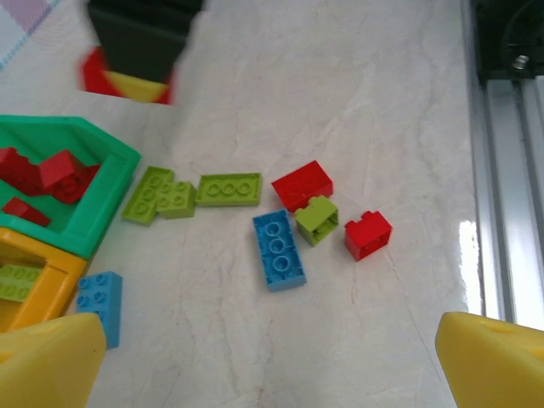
From the camera's view, to reach the short blue brick located at column 99, row 291, which way must the long lime brick located at column 219, row 190 travel horizontally? left
Which vertical direction in the frame gets the short blue brick located at column 99, row 291 over to the long lime brick located at column 219, row 190? up
